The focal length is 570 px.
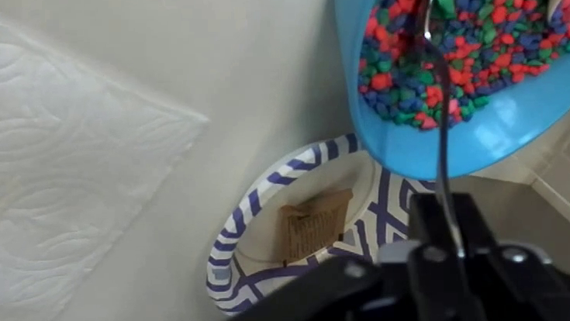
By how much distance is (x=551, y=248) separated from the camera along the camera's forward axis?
0.406 m

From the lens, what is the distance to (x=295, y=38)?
27.0 cm

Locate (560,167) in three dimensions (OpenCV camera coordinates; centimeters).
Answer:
(23.2, 0.5, 46.2)

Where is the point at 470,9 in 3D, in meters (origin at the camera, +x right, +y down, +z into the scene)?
(0.089, -0.073, 0.269)

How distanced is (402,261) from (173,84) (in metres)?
0.157

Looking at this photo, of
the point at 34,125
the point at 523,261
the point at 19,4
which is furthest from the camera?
the point at 34,125

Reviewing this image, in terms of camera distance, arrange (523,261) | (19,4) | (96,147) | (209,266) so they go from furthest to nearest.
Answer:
(209,266), (96,147), (19,4), (523,261)

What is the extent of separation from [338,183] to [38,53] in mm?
187

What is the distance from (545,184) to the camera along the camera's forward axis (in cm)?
46.9

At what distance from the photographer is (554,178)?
1.525 ft

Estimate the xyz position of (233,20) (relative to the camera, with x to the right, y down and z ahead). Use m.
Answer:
(-0.022, -0.060, 0.249)

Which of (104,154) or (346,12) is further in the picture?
(104,154)

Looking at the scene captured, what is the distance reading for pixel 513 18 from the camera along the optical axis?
27.2 centimetres

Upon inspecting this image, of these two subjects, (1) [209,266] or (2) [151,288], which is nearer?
(1) [209,266]

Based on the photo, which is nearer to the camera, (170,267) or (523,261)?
(523,261)

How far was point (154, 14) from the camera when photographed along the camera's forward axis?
23.1 centimetres

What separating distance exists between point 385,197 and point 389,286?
0.250m

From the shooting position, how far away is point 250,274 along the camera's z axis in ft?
1.147

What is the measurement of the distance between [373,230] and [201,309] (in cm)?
12.4

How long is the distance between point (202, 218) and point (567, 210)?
1.023 ft

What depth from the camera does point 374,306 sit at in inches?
4.63

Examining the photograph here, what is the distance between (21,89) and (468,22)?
0.655ft

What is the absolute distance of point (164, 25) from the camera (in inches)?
9.29
